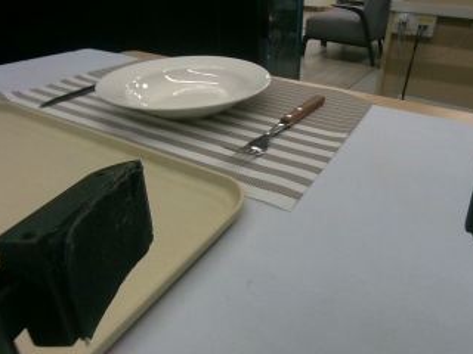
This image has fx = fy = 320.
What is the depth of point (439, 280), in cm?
20.0
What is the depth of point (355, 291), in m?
0.193
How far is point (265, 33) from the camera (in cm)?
160.5
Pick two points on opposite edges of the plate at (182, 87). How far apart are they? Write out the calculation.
True size ≈ 19.8 cm
Edges: (96, 87), (265, 87)
Apparent size = 265 - 96 = 169 px
